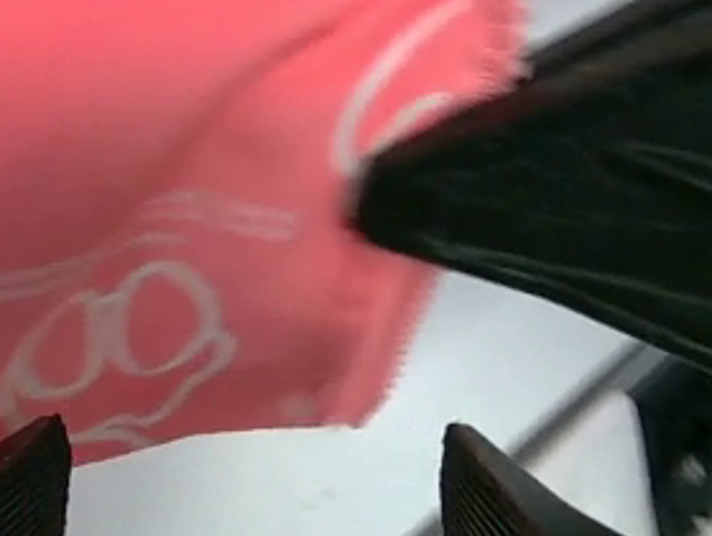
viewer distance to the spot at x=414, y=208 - 0.141 m
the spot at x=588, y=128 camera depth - 0.131 m
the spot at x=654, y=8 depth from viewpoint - 0.129 m
